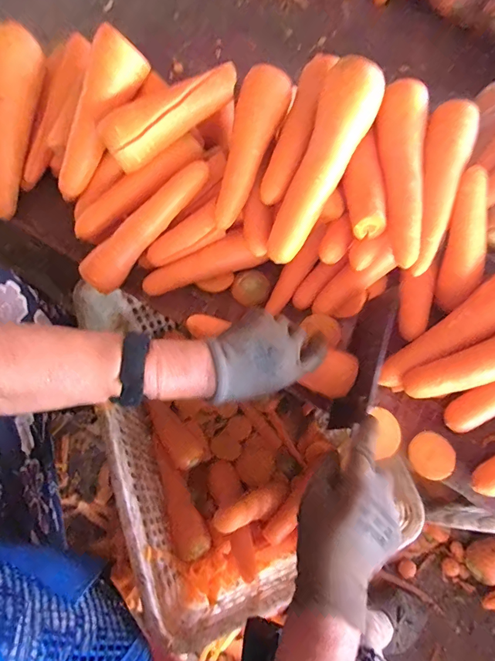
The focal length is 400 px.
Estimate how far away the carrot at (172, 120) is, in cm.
48.2
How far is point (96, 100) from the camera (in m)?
0.478
